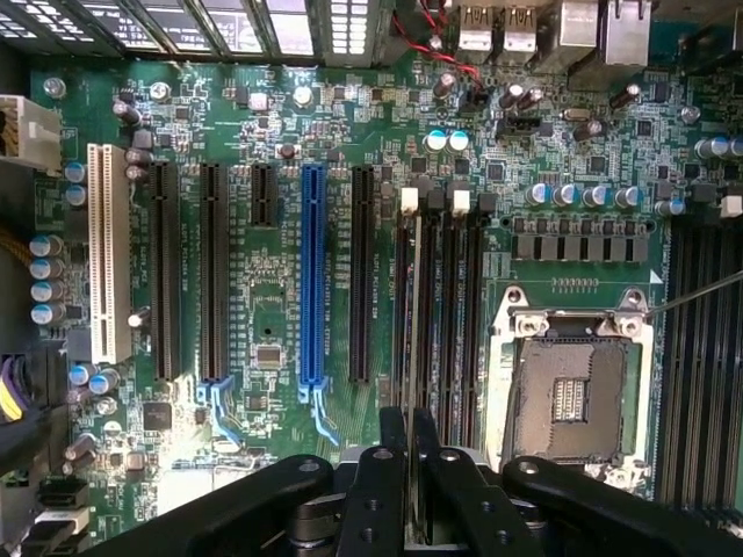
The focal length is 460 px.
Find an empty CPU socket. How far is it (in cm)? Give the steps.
Position in the image: (569, 395)
Edge pixels: (516, 395), (620, 403)
Span in pixels = sqrt((620 - 516)**2 + (403 - 395)**2) = 104 px
True span ~ 4.9 cm
Distance = focal length * true span / span in pixels = 460 * 4.9 / 104 = 21.7 cm
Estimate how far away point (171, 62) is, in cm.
18.6
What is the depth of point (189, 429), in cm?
19.8
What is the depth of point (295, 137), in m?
0.192
